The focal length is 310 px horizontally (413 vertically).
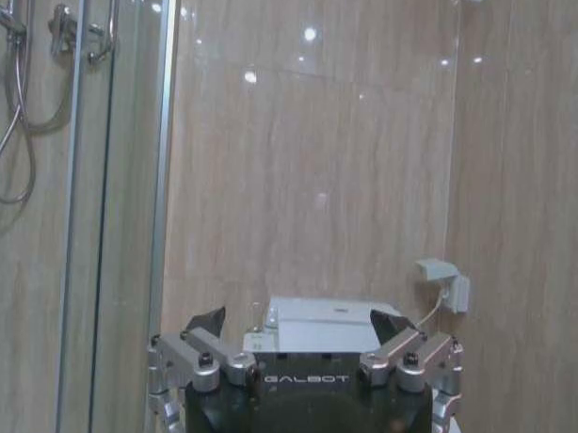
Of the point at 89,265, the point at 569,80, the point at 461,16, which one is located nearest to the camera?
the point at 89,265

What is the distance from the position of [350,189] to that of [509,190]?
0.468 metres

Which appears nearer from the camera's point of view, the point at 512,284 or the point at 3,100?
the point at 512,284

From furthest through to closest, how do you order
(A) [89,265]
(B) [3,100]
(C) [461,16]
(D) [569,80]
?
1. (C) [461,16]
2. (B) [3,100]
3. (D) [569,80]
4. (A) [89,265]

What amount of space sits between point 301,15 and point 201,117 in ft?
1.461

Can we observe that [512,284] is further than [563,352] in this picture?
Yes

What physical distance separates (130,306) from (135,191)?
264mm

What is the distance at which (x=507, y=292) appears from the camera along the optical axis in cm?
85.2

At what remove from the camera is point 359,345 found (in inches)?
28.08

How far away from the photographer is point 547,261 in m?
0.751

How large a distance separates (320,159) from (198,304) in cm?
55.8

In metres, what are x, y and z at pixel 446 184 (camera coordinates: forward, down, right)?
(1.142, -0.087, 0.587)

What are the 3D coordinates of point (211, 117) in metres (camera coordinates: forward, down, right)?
(1.045, -0.250, -0.262)

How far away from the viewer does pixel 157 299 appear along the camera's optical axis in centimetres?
99.8

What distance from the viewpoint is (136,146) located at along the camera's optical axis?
2.815 ft

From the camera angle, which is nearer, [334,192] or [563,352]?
[563,352]

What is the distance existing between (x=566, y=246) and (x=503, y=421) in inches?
15.39

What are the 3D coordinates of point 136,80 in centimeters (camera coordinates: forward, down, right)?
(82.4, -27.2, -40.9)

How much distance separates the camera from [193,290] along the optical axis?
1.015 metres

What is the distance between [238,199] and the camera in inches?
41.21

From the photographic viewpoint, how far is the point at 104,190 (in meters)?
0.665

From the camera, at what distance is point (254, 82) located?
1.068 meters

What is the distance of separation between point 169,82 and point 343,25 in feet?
2.040
